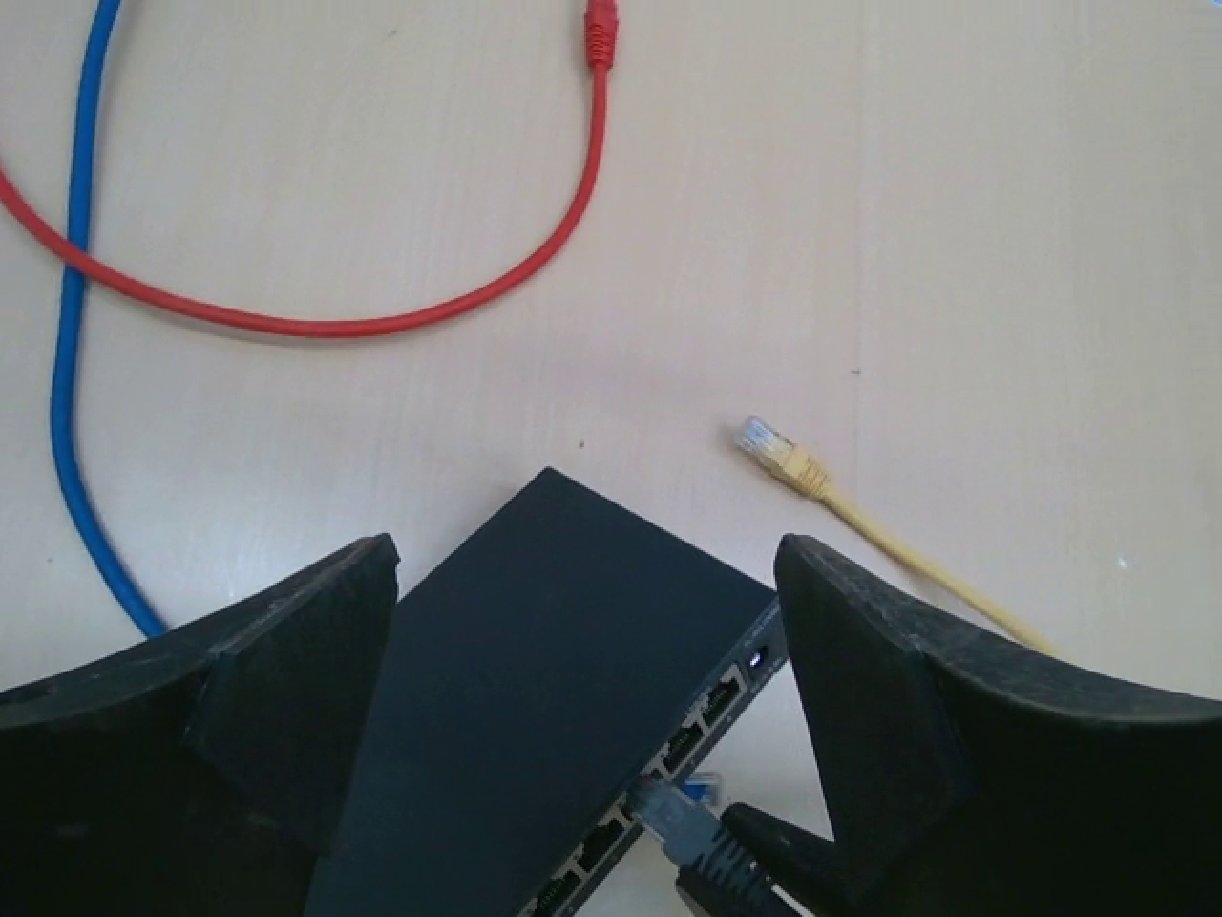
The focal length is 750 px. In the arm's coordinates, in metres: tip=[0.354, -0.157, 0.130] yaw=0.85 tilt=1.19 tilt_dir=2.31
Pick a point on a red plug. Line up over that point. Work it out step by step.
Red plug: at (596, 62)
Where the gripper would land: (534, 588)
Gap right in the image: about 0.027 m
Gap up in the image: about 0.229 m
Image right, in the arm's axes = (cos(yaw), sin(yaw)) = (cos(0.85), sin(0.85)) = (0.660, 0.751)
Image up, in the arm's axes = (-sin(yaw), cos(yaw)) = (-0.751, 0.660)
Move = gap right * image right + gap up * image up = 0.027 * (0.660, 0.751) + 0.229 * (-0.751, 0.660) = (-0.154, 0.171) m
Target = tip + move = (0.354, -0.157) + (-0.154, 0.171) = (0.200, 0.014) m
Distance to move = sqrt((-0.154)^2 + 0.171^2) = 0.230 m
Lined up already (within 0.02 m)? 0.230 >= 0.02, so no
